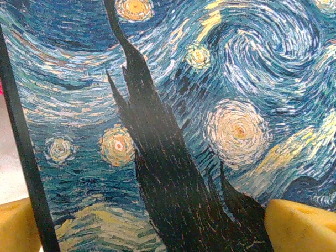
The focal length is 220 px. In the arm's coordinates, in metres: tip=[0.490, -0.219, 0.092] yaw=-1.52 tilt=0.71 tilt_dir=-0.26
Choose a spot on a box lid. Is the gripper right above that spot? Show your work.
Box lid: at (203, 106)
Going straight down, the gripper lands at: (157, 209)
Error right in the picture ~ 0.017 m
Error up in the picture ~ 0.044 m
Picture right, in the arm's axes = (cos(yaw), sin(yaw)) = (cos(-1.52), sin(-1.52)) = (0.051, -0.999)
Picture up, in the arm's axes = (-sin(yaw), cos(yaw)) = (0.999, 0.051)
Move = error right * picture right + error up * picture up = 0.017 * (0.051, -0.999) + 0.044 * (0.999, 0.051) = (0.045, -0.015) m
Goal = tip + move = (0.490, -0.219) + (0.045, -0.015) = (0.535, -0.234) m
Length of the move = sqrt(0.045**2 + (-0.015)**2) = 0.047 m
Lined up (within 0.02 m)? 0.047 >= 0.02, so no
